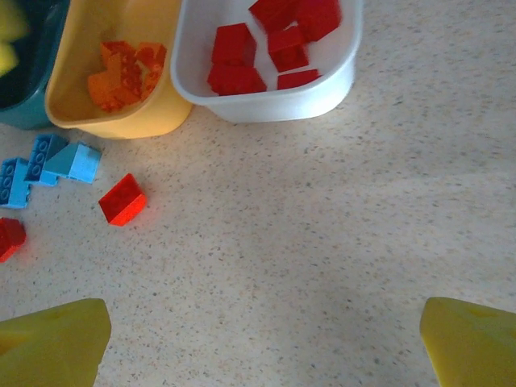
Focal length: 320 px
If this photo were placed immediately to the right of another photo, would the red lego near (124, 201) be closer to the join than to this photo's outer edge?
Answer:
yes
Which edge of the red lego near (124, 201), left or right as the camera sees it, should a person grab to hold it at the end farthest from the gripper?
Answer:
left
